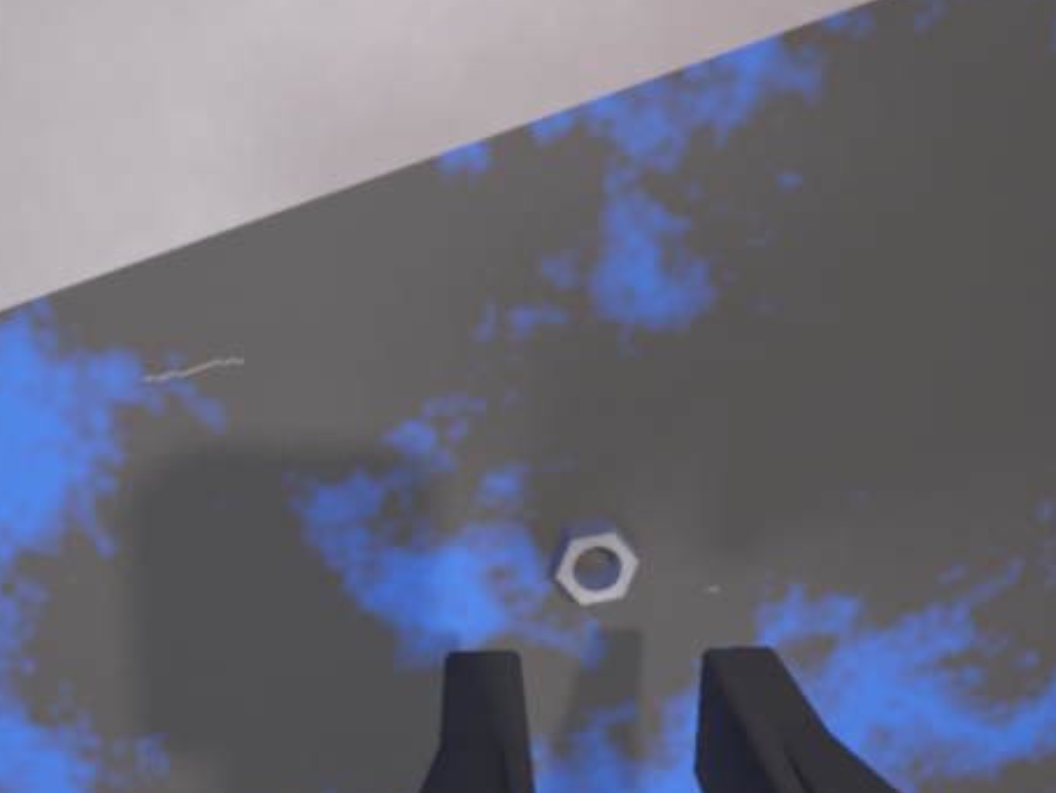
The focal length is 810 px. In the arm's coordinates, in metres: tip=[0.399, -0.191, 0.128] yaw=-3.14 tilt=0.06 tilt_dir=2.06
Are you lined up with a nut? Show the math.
Nut: pixel (601, 580)
Spot straight below the gripper: (566, 570)
Offset right in the image ~ 0.007 m
Offset up in the image ~ -0.004 m
Image right, in the arm's axes = (cos(yaw), sin(yaw)) = (cos(-3.14), sin(-3.14)) = (-1.000, -0.002)
Image up, in the arm's axes = (-sin(yaw), cos(yaw)) = (0.002, -1.000)
Move = offset right * image right + offset up * image up = 0.007 * (-1.000, -0.002) + (-0.004) * (0.002, -1.000) = (-0.007, 0.004) m
Target = tip + move = (0.399, -0.191) + (-0.007, 0.004) = (0.392, -0.187) m
Length of the move = sqrt((-0.007)**2 + 0.004**2) = 0.008 m
Lined up (within 0.02 m)? 0.008 < 0.02, so yes
